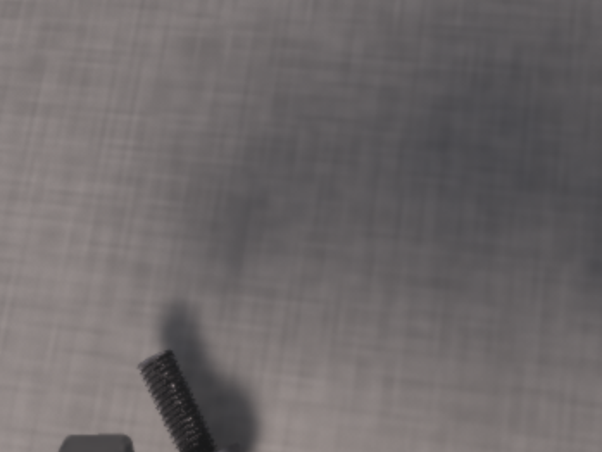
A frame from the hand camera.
The bolt at (x=190, y=435) has a depth from the camera of 6.0 inches.
The estimated depth of the point at (x=213, y=173) from the camera is 6.8 inches.
The depth of the point at (x=111, y=416) is 6.6 inches.
By my estimate, the point at (x=382, y=14) is 6.8 inches from the camera.
Looking through the camera, the point at (x=526, y=214) is about 6.2 inches away.
The point at (x=421, y=111) lies at roughly 6.5 inches from the camera.
